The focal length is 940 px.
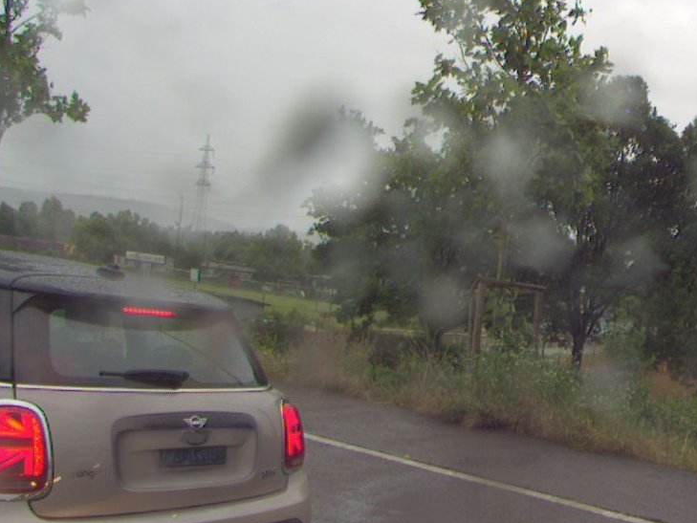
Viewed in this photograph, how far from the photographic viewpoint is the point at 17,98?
19.2 meters

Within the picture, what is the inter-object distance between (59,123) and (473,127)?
9.48 metres

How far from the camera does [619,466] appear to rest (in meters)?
8.03

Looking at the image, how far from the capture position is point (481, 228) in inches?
1554

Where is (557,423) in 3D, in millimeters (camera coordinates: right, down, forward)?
(2048, 1527, 9051)

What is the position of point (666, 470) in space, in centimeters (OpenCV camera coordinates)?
(280, 178, 795)

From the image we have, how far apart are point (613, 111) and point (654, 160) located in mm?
28762

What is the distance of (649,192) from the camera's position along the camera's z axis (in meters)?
38.0

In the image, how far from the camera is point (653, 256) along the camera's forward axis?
37426 mm

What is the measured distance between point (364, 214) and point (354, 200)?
148 cm

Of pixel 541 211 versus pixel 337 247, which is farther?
pixel 337 247

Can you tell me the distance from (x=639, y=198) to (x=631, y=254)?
279 centimetres

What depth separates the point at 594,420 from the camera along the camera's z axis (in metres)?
9.12

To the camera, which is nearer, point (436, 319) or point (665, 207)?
point (665, 207)

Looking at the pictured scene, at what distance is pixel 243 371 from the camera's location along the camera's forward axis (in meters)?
4.12

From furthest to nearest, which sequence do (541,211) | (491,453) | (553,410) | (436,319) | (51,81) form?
(436,319) → (541,211) → (51,81) → (553,410) → (491,453)

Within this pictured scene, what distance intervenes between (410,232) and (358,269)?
3374 millimetres

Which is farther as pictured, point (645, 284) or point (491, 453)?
point (645, 284)

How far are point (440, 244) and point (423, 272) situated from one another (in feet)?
18.8

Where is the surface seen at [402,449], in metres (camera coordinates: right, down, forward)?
(0.47, 1.54, 8.09)

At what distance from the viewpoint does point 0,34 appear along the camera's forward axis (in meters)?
19.0

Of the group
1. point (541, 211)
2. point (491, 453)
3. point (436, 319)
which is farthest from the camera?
point (436, 319)

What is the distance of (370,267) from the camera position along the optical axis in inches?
1703
